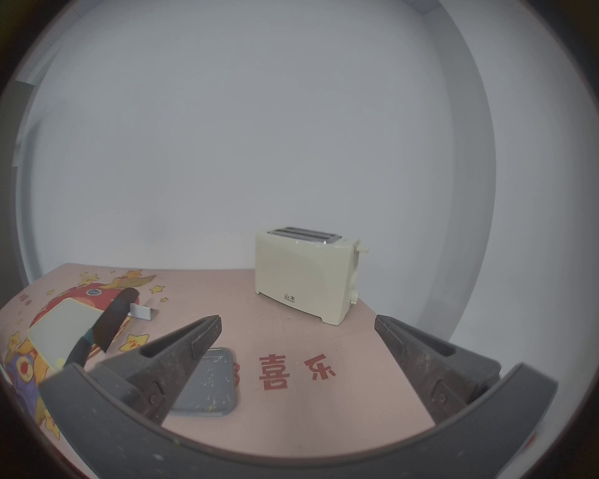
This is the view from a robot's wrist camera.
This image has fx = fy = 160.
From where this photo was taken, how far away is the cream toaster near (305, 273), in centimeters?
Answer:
Roughly 30.8 cm.
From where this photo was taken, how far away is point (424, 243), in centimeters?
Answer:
Roughly 72.6 cm.
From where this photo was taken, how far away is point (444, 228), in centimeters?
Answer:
Roughly 75.3 cm.
